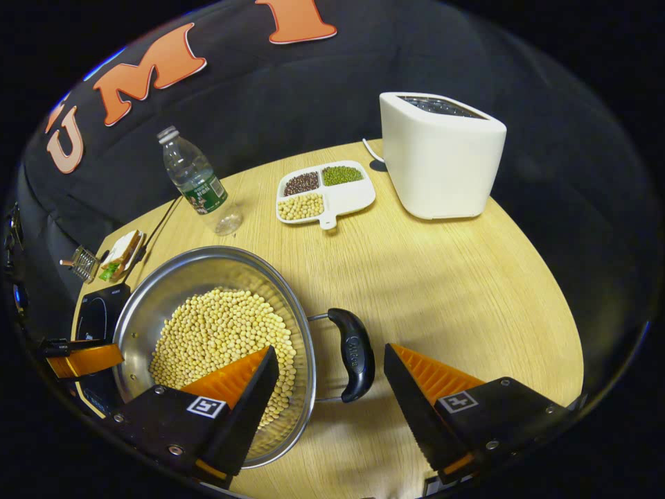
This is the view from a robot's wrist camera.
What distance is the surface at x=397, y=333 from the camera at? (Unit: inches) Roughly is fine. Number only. 8
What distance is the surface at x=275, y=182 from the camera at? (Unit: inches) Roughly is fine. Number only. 16
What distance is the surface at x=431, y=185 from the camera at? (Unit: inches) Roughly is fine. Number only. 9
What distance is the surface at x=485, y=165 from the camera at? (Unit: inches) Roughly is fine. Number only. 8
